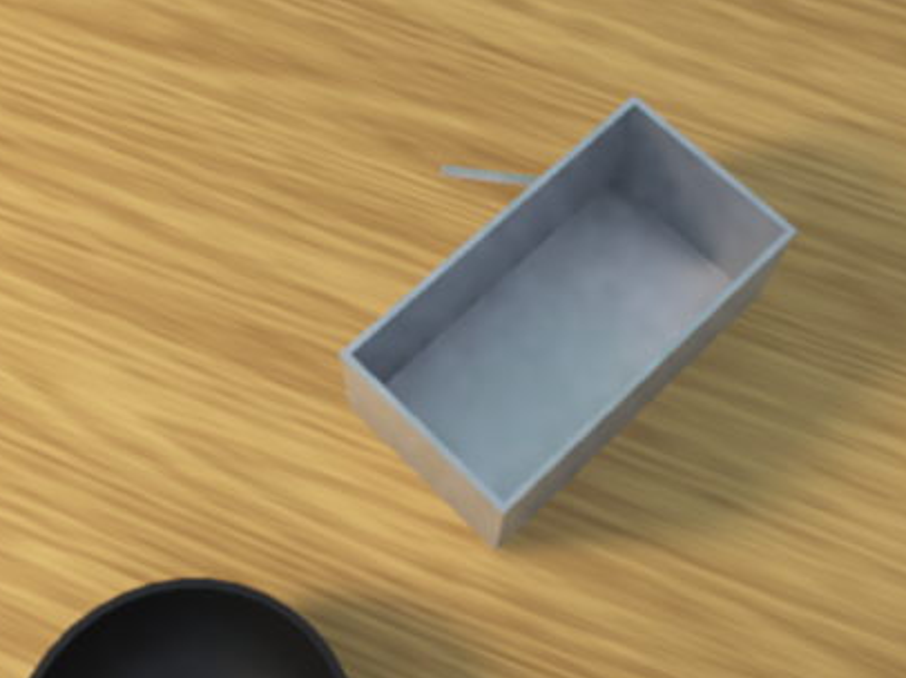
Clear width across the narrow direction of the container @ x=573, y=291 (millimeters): 66
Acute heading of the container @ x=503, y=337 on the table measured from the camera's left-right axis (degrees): 45
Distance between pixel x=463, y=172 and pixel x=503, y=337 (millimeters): 67
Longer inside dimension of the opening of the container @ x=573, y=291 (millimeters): 129
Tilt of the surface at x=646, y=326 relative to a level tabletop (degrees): 0
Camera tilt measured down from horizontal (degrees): 67
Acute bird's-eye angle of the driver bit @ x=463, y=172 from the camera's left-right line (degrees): 7
